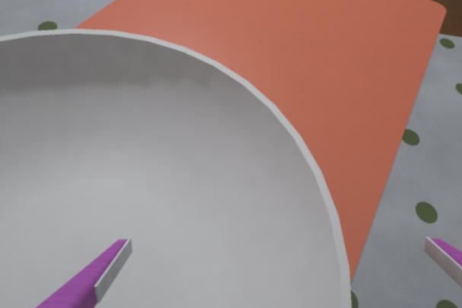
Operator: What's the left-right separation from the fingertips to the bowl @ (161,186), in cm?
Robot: Roughly 4.9 centimeters left.
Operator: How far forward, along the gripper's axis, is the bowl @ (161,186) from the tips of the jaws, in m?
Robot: Roughly 0.041 meters.
